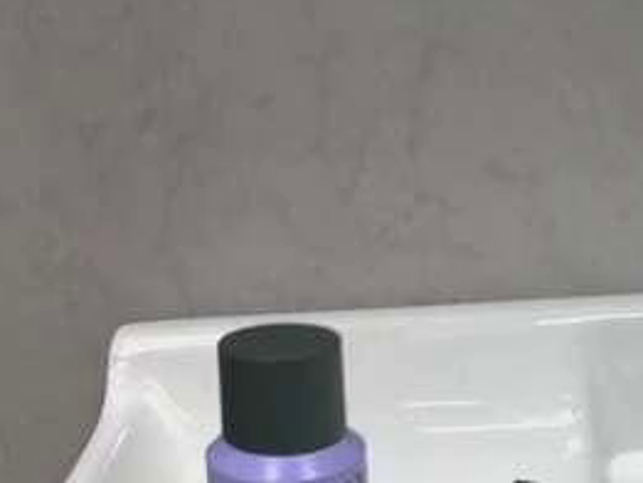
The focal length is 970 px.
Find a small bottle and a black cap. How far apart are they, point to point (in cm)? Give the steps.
Small bottle: pixel (289, 469), depth ~ 24.2 cm
Black cap: pixel (282, 390), depth ~ 24.0 cm
Offset in the image plane ~ 2.0 cm
Depth offset = 24.2 - 24.0 = 0.2 cm
Distance = sqrt(offset in the image plane**2 + depth offset**2) = sqrt(2.0**2 + 0.2**2) = 2.0 cm
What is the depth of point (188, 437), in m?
0.430
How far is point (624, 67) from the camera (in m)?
0.420
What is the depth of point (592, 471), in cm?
41.1
